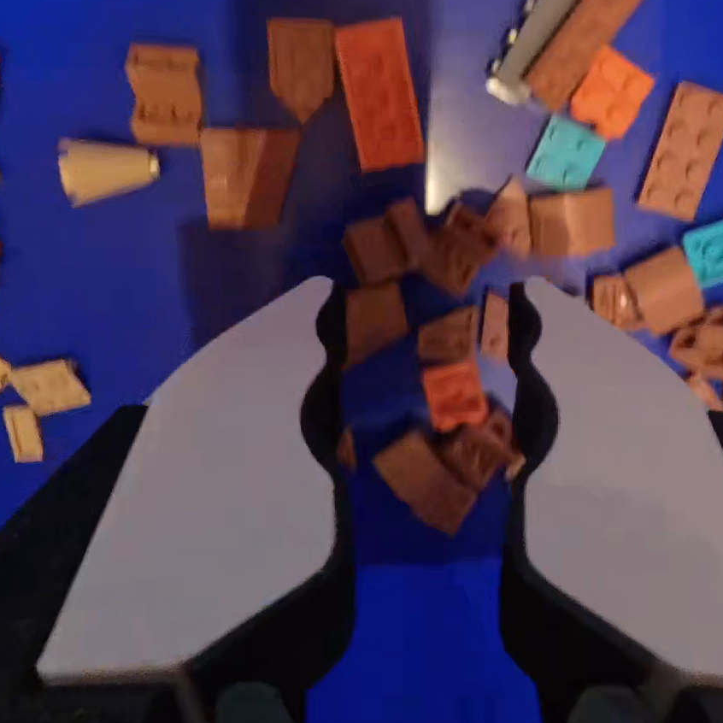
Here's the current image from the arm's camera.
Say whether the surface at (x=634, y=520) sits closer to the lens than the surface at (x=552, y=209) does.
Yes
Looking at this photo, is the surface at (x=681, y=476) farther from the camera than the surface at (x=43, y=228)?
No
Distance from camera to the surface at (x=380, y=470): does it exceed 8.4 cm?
Yes
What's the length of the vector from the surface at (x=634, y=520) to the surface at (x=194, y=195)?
14.5 cm
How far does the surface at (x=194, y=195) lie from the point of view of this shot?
18.5 cm
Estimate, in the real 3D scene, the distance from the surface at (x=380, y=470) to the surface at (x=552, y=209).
8.8 cm
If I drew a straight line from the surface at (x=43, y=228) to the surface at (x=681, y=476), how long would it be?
17.0 cm
